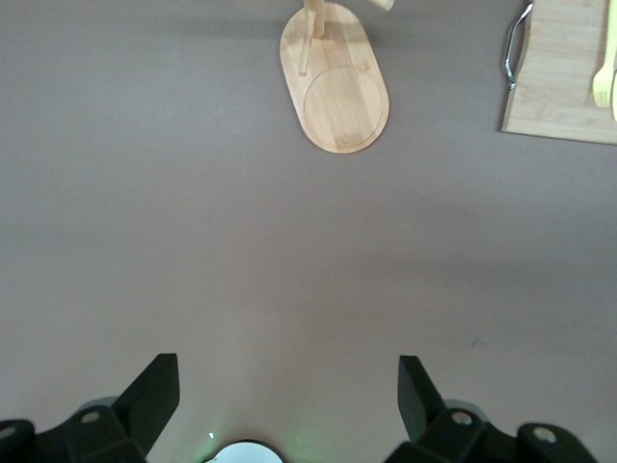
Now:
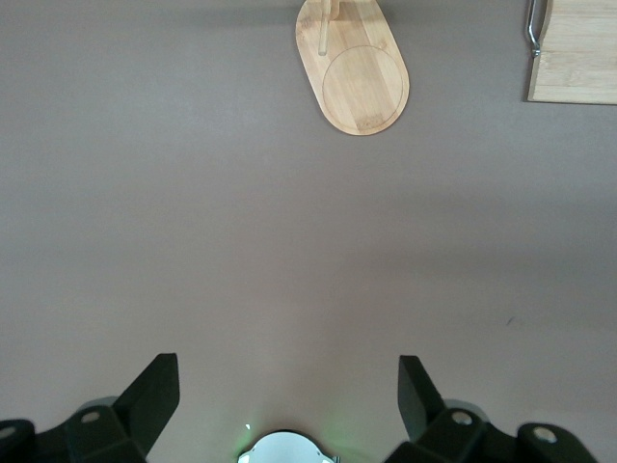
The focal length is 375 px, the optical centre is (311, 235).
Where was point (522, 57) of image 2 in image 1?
[498, 89]
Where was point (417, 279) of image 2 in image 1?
[387, 297]
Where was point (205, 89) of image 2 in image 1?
[186, 96]
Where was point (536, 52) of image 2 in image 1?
[511, 86]
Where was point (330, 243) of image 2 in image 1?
[303, 257]
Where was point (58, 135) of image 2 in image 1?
[31, 131]
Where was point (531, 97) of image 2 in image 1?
[505, 128]
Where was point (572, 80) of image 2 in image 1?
[543, 115]
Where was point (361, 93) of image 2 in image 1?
[341, 112]
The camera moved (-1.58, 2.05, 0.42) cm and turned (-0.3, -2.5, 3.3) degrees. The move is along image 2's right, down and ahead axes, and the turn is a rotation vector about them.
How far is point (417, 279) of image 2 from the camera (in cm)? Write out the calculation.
Same point in image 1: (387, 297)
Lens distortion: small
With the camera's turn undone = (387, 297) rotated by (0.3, 2.5, -3.3) degrees = (408, 291)
Shift in y = 291 - 279 = 12 px
Pixels from centre = 291 - 235 = 56 px
Depth = (focal length · move down - pixels from centre · move ahead) / shift = (375 · 2.05 - 56 · 0.42) / 12 = (768.75 - 23.52) / 12 = 745.23 / 12 = 62.1 cm
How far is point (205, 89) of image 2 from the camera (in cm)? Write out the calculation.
Same point in image 1: (186, 96)
Lens distortion: small
With the camera's turn undone = (186, 96) rotated by (0.3, 2.5, -3.3) degrees = (196, 103)
Shift in y = 103 - 89 = 14 px
Pixels from centre = 103 - 235 = -132 px
Depth = (focal length · move down - pixels from centre · move ahead) / shift = (375 · 2.05 - (-132) · 0.42) / 14 = (768.75 - (-55.44)) / 14 = 824.19 / 14 = 58.9 cm
